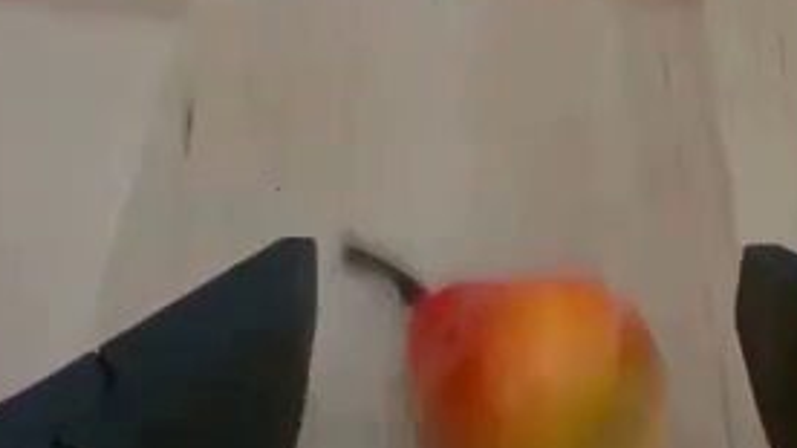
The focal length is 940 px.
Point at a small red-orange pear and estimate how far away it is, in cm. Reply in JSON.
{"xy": [532, 351], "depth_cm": 10.3}
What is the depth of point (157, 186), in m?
0.138
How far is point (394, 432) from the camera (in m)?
0.122
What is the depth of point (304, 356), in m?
0.099
